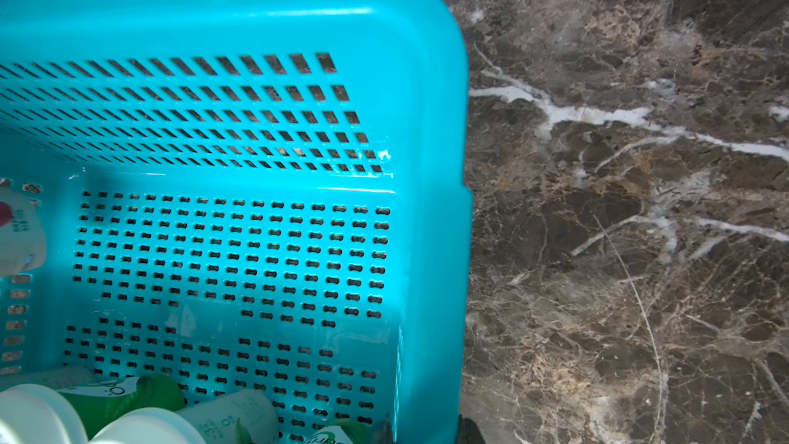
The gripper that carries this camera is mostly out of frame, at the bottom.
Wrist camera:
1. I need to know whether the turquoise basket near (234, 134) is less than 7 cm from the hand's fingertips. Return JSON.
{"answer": false}
